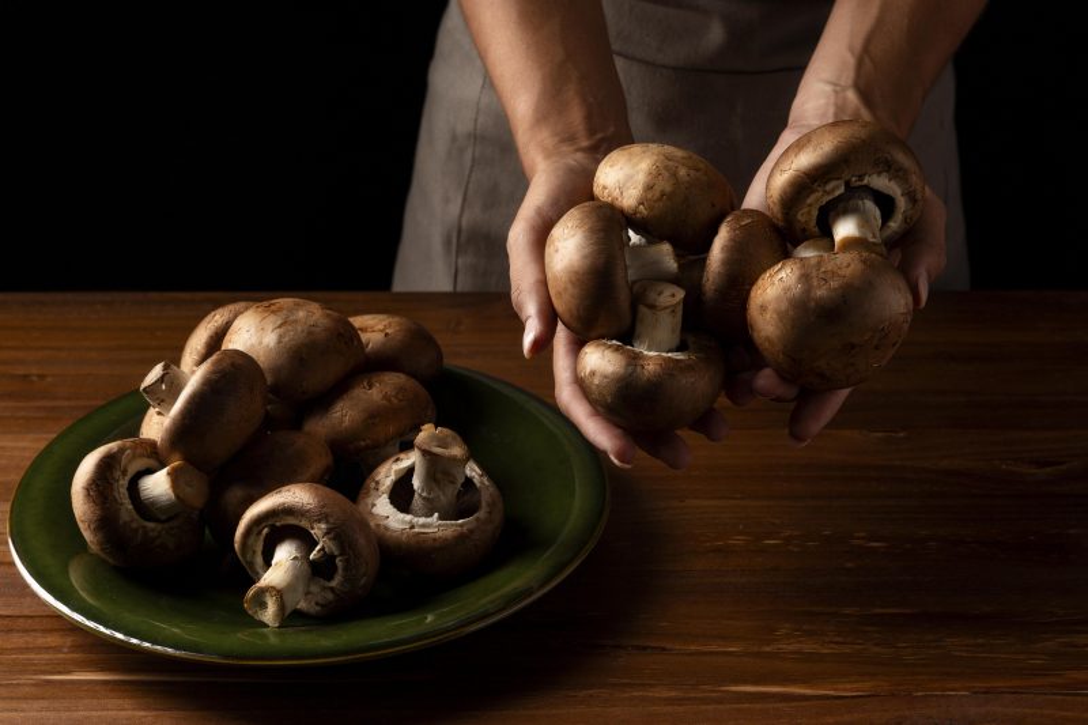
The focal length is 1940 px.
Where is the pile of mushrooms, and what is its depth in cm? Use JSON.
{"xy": [284, 457], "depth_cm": 79.2}
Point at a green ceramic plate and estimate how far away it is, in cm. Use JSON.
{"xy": [392, 608], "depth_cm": 77.0}
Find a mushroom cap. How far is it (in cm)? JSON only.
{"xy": [841, 172], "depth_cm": 82.9}
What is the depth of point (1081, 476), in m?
0.891
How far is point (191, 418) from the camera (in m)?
0.781
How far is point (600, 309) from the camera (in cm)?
81.6
